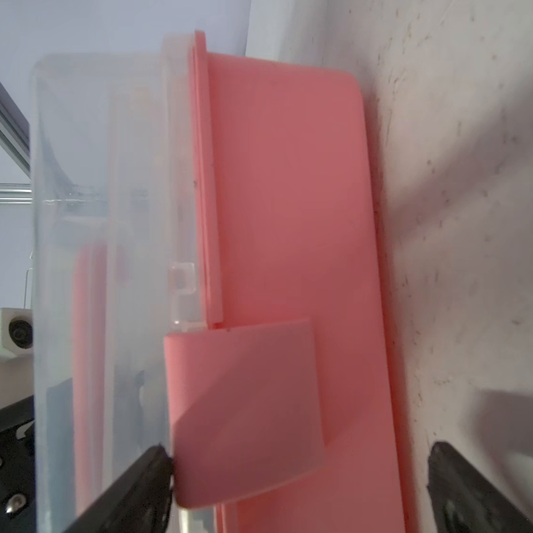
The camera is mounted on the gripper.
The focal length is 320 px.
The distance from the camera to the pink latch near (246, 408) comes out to 0.099 m.
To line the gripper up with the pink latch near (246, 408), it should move 0.016 m left and 0.010 m up.
